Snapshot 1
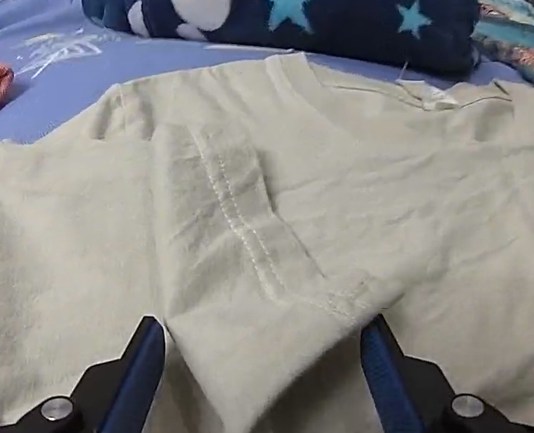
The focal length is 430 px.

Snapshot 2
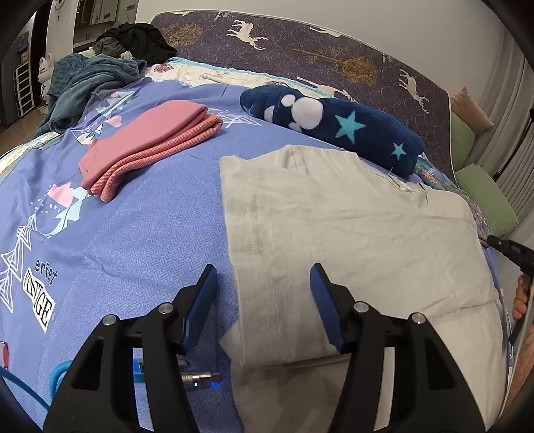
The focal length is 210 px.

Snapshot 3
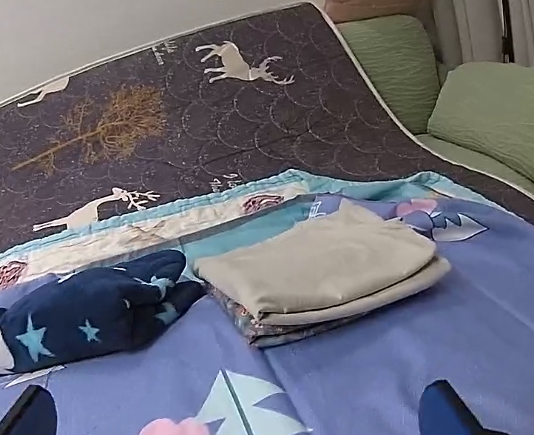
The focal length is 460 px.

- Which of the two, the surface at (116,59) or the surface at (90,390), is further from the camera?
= surface at (116,59)
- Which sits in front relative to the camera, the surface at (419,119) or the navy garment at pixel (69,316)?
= navy garment at pixel (69,316)
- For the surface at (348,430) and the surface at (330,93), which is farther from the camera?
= surface at (330,93)
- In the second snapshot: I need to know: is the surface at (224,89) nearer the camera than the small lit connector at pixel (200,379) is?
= No
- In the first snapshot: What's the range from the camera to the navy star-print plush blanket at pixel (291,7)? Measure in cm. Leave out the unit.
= 29.9
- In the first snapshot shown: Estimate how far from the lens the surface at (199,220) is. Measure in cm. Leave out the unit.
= 15.6
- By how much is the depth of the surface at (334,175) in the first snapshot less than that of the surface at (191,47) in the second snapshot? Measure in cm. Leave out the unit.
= 54.5
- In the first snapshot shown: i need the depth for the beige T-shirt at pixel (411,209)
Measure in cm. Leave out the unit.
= 18.3
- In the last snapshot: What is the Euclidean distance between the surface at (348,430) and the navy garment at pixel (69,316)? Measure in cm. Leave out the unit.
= 32.2
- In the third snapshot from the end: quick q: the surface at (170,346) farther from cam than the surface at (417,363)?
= Yes
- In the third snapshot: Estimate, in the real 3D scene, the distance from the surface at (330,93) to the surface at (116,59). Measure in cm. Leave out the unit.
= 64.1
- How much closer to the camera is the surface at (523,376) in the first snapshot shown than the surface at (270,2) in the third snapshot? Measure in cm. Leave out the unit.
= 127.8
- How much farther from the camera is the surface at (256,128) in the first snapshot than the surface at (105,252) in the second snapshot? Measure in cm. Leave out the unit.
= 8.9
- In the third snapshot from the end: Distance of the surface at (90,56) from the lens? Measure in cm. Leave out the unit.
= 29.1
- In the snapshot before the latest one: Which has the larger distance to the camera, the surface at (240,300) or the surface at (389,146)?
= surface at (389,146)
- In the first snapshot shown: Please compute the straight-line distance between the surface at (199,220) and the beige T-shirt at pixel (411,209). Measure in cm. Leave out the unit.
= 9.2
